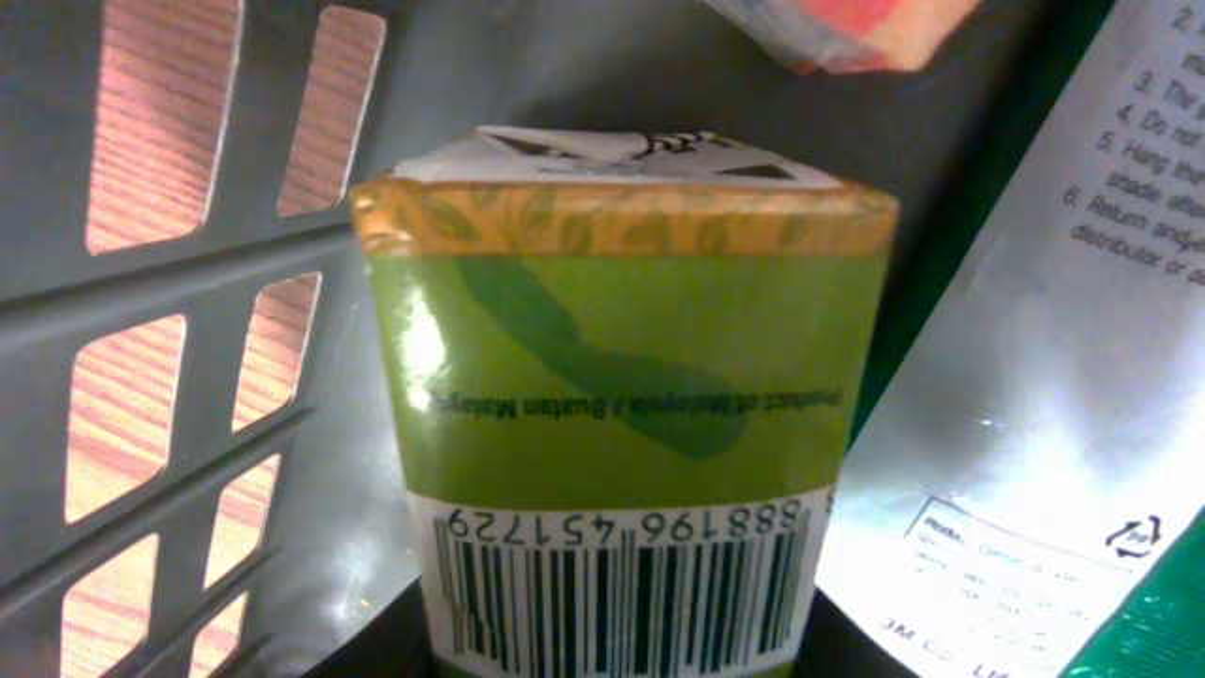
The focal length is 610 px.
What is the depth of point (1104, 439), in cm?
8.7
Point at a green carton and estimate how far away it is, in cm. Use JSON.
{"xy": [622, 379], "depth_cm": 5.0}
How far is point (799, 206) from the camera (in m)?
0.047
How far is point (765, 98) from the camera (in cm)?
8.6
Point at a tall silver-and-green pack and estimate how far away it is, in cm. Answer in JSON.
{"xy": [1017, 473], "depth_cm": 9.1}
